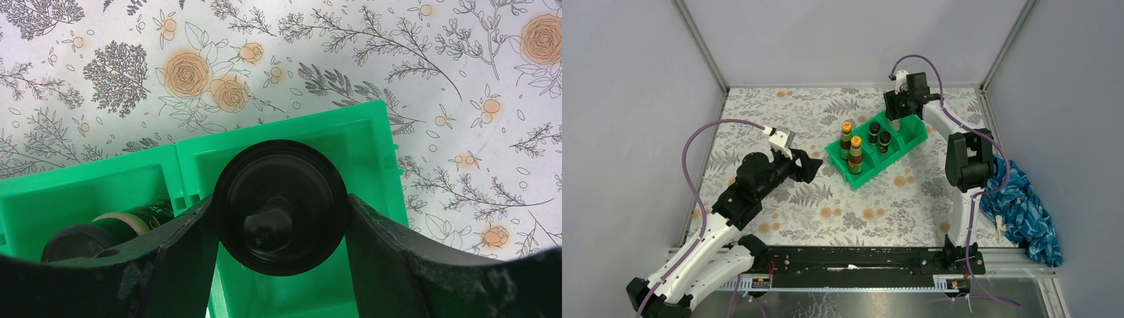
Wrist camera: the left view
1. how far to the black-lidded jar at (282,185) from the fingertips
The distance from the fingertips to the black-lidded jar at (282,185) is 1.2 inches.
